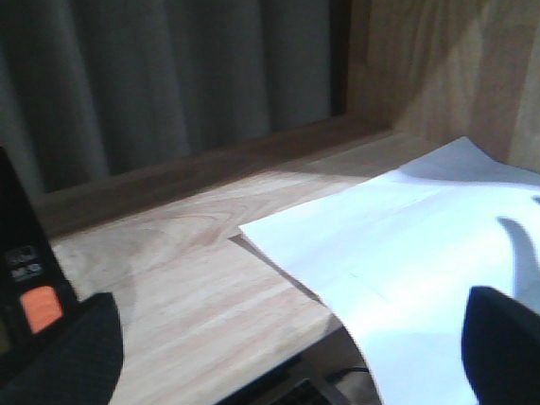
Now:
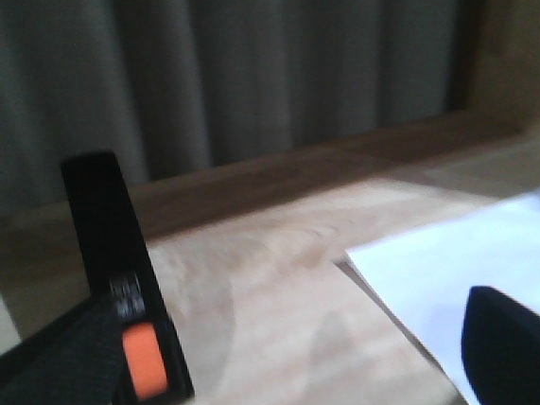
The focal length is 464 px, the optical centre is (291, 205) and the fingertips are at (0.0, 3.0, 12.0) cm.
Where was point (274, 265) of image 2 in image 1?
[173, 247]
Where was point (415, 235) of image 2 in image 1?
[300, 209]
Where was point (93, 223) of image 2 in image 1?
out of view
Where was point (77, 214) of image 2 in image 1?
out of view
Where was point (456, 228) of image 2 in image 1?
[334, 201]
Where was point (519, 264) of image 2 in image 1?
[384, 222]
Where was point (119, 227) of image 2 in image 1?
[13, 210]
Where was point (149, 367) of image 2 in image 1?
[46, 313]
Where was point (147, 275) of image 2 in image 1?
[42, 248]
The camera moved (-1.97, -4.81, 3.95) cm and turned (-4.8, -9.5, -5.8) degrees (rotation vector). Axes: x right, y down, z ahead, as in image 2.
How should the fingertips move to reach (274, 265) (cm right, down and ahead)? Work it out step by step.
In image 1: (173, 247)
Lens distortion: small
Without the rotation = (173, 247) rotated by (4.8, 9.5, 5.8) degrees = (251, 199)
Parallax in y = 199 - 265 = -66 px
Pixels from centre = 199 - 205 = -6 px
Depth = (focal length × move down - pixels from centre × move ahead) / parallax = (464 × (-4.81) - (-6) × 3.95) / (-66) = (-2231.84 - (-23.7)) / (-66) = -2208.14 / (-66) = 33.5 cm
Right of the camera = (x - centre x) × depth / focal length = (274 - 291) × 33.5 / 464 = -1.2 cm
Down from the camera = (y - centre y) × depth / focal length = (265 - 205) × 33.5 / 464 = 4.3 cm
Offset = (right, down, depth) - fingertips = (-1.2, 4.3, 33.5) - (0.0, 3.0, 12.0) = (-1.2, 1.3, 21.5) cm
Between the fingers? no
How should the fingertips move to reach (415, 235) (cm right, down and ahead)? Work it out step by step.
In image 1: (300, 209)
Lens distortion: small
Without the rotation = (300, 209) rotated by (4.8, 9.5, 5.8) degrees = (380, 175)
Parallax in y = 175 - 235 = -60 px
Pixels from centre = 175 - 205 = -30 px
Depth = (focal length × move down - pixels from centre × move ahead) / parallax = (464 × (-4.81) - (-30) × 3.95) / (-60) = (-2231.84 - (-118.5)) / (-60) = -2113.34 / (-60) = 35.2 cm
Right of the camera = (x - centre x) × depth / focal length = (415 - 291) × 35.2 / 464 = 9.4 cm
Down from the camera = (y - centre y) × depth / focal length = (235 - 205) × 35.2 / 464 = 2.3 cm
Offset = (right, down, depth) - fingertips = (9.4, 2.3, 35.2) - (0.0, 3.0, 12.0) = (9.4, -0.7, 23.2) cm
Between the fingers? no
